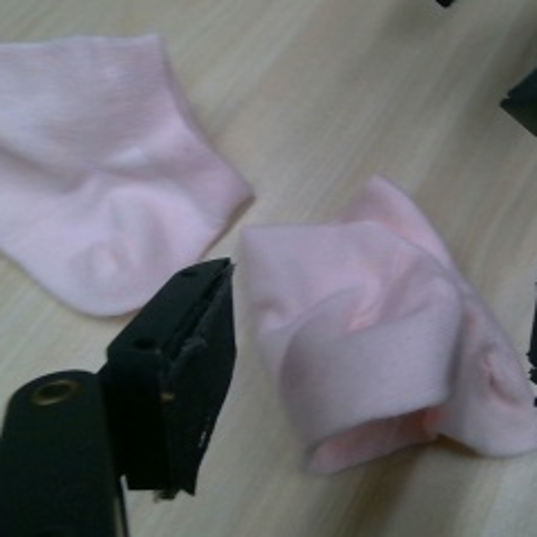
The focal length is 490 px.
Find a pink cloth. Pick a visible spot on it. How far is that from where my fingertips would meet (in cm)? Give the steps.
Where the fingertips would meet: at (383, 301), depth ≈ 11.4 cm
Pink cloth: at (90, 184), depth ≈ 17.0 cm
Forward = object depth - fingertip depth = 17.0 - 11.4 = 5.6 cm
Right of the fingertips ≈ -9.8 cm
Down from the fingertips ≈ -3.7 cm
Straight-line distance = sqrt(forward^2 + right^2 + down^2) = sqrt(5.6^2 + (-9.8)^2 + (-3.7)^2) = 11.9 cm
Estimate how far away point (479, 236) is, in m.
0.173
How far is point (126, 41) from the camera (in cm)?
15.8
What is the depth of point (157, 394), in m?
0.068
